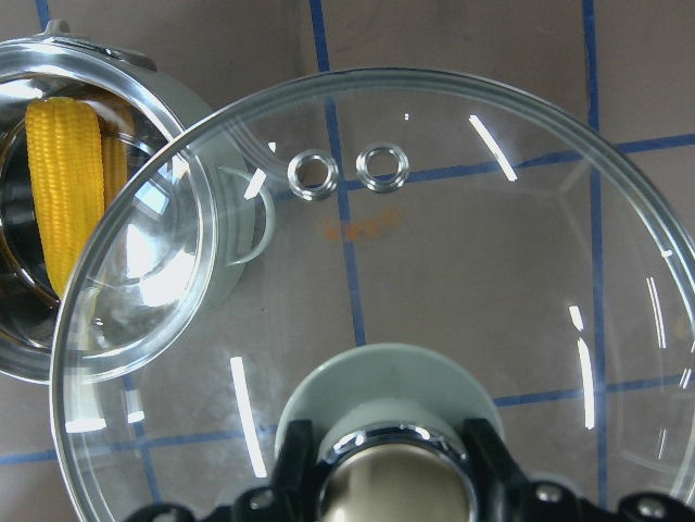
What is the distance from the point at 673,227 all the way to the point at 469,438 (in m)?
0.130

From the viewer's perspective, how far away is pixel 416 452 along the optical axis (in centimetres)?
12.5

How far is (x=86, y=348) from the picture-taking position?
0.205 m

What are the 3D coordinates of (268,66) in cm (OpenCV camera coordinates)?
(-7.7, -17.2, 45.2)

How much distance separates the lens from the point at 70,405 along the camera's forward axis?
20.0cm

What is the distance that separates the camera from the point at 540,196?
41.3cm

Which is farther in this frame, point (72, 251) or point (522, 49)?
point (522, 49)

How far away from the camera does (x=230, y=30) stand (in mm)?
446

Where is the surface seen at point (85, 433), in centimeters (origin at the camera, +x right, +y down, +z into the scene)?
(-10.9, 7.1, 20.3)

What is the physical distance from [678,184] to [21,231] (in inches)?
23.47

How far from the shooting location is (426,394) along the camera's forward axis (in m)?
0.151

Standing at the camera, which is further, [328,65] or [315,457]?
[328,65]

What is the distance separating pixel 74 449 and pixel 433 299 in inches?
12.77

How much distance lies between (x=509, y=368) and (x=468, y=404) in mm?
364

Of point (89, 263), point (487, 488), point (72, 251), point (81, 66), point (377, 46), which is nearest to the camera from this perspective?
point (487, 488)

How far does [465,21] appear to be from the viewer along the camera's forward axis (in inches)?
17.48

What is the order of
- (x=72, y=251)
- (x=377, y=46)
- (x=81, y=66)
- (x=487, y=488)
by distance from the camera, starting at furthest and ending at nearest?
(x=377, y=46), (x=72, y=251), (x=81, y=66), (x=487, y=488)

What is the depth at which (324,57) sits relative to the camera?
0.450 meters

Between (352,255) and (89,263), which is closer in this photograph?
(89,263)

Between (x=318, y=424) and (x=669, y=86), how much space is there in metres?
0.474

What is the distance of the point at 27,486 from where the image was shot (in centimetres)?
53.6

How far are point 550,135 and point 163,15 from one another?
0.381m

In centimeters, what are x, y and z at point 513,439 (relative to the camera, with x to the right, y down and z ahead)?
(16.0, 18.3, 50.5)
